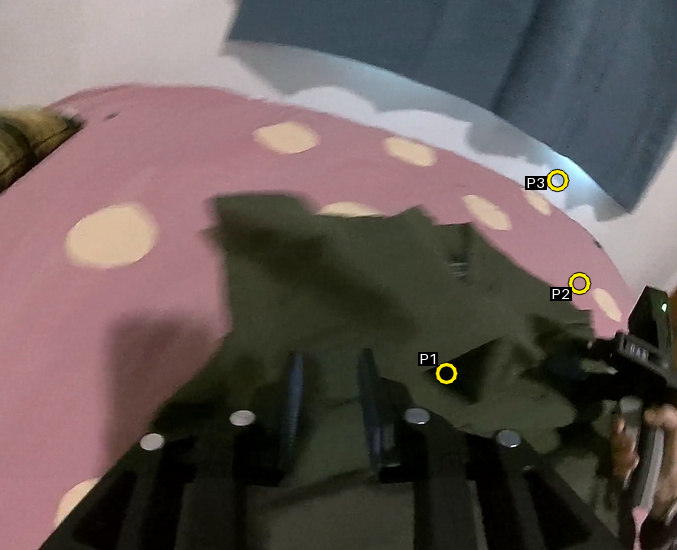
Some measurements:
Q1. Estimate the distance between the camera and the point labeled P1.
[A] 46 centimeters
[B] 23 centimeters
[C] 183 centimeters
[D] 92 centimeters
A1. B

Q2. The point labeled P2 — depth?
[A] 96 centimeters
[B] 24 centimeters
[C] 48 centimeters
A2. C

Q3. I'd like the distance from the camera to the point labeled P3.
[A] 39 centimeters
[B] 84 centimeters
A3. B

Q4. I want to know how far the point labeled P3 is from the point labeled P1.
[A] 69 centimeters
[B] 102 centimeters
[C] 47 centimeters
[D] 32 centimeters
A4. B

